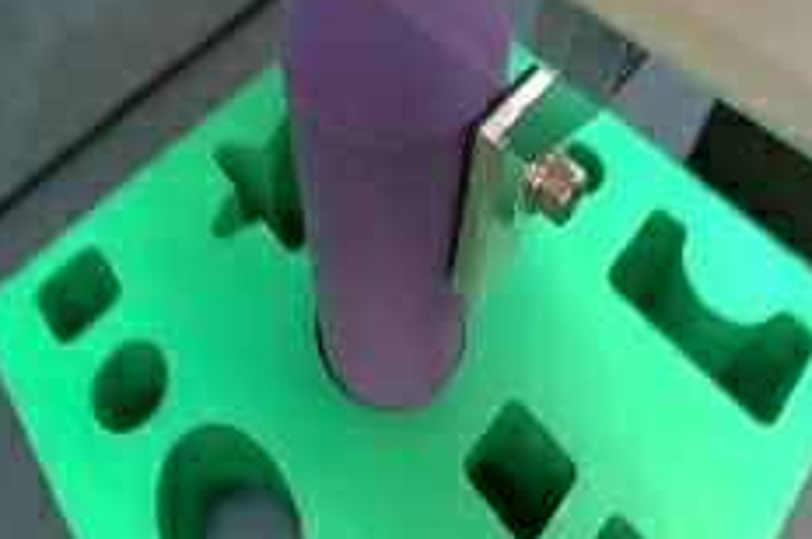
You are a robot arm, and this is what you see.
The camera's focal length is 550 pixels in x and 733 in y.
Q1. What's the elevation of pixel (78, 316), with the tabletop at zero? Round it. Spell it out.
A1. Three centimetres.

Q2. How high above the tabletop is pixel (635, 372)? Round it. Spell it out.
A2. Five centimetres.

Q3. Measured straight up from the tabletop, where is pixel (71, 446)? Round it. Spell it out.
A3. Five centimetres.

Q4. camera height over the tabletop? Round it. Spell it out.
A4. Twenty-one centimetres.

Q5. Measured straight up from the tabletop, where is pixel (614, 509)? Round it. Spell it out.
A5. Five centimetres.

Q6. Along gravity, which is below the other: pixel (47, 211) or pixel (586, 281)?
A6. Pixel (47, 211).

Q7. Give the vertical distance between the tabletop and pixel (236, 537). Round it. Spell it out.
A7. Zero centimetres.

